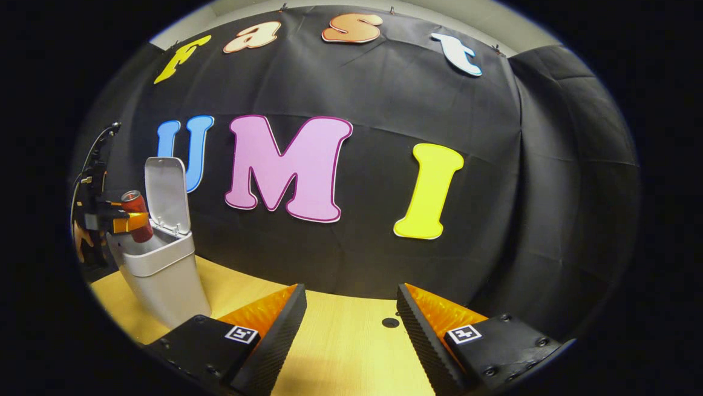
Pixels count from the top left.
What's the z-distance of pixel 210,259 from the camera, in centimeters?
56.7 centimeters
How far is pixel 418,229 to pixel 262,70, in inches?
27.9 inches
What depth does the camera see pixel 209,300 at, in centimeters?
37.4 centimeters
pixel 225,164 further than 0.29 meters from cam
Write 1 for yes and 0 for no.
1
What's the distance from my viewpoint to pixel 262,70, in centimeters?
40.5 centimeters
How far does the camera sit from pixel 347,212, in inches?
19.7 inches
